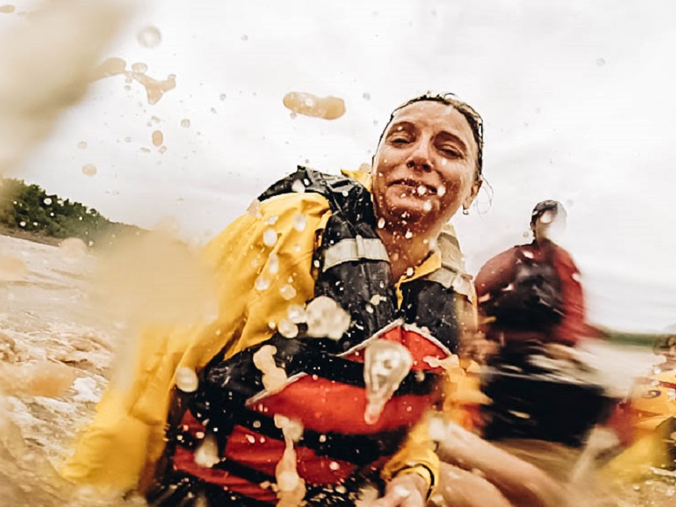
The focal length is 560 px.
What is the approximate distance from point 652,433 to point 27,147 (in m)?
1.29

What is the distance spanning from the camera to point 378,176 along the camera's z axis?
0.94 meters

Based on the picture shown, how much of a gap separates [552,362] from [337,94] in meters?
0.62

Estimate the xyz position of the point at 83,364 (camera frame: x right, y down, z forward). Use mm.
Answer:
(-435, 190, 956)

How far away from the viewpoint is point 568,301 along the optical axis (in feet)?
3.41

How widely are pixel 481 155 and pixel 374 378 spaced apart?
415 millimetres

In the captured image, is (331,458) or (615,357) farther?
(615,357)

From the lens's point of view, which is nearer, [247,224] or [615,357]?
[247,224]

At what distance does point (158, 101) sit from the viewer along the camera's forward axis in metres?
0.97

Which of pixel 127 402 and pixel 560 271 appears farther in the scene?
pixel 560 271

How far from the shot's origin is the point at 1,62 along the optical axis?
3.00 ft

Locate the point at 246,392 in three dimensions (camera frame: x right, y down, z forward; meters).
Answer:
(-0.14, 0.21, 0.85)

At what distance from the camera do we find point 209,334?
2.81ft

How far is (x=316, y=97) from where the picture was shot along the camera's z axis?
1.00 meters

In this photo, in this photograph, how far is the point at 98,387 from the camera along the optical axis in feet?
2.99

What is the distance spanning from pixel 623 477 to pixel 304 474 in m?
0.68

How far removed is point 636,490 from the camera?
1.17m

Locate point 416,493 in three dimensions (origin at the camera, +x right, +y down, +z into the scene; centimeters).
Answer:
(13, 39, 92)

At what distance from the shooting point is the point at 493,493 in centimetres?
105

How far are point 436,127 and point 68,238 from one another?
63 cm

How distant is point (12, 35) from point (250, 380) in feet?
2.25
